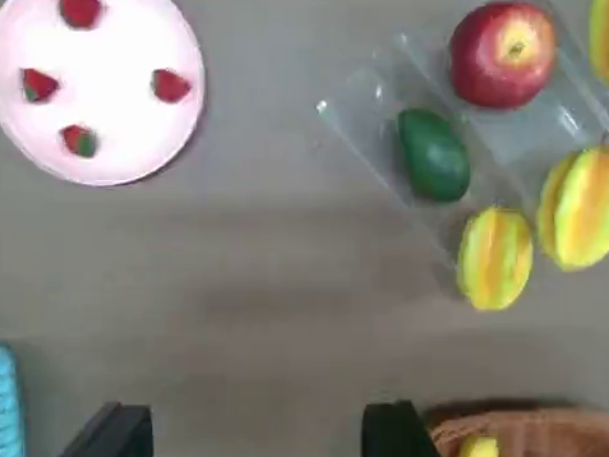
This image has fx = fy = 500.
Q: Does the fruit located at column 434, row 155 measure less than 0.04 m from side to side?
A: no
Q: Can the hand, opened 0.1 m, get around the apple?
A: yes
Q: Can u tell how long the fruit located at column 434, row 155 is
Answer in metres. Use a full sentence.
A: Judging from the image, the fruit located at column 434, row 155 is about 0.086 m long.
